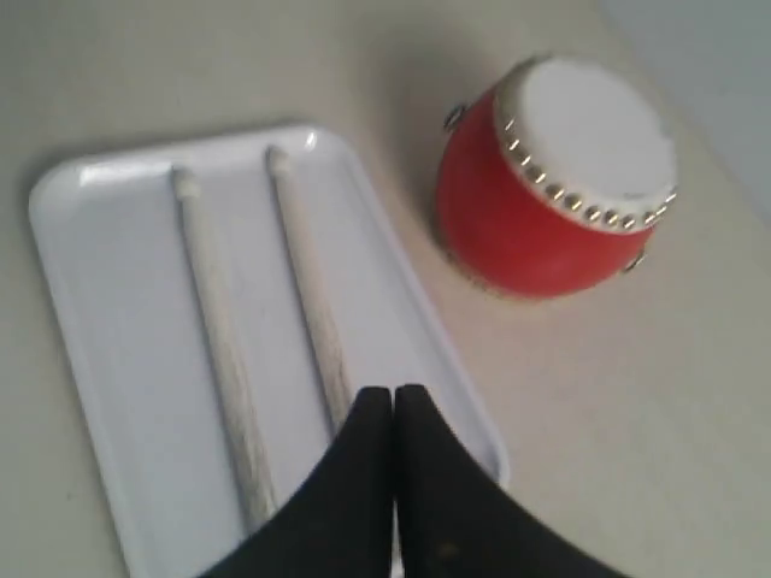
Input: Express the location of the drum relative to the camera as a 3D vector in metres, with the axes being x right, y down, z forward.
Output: 0.088, -0.044, 0.305
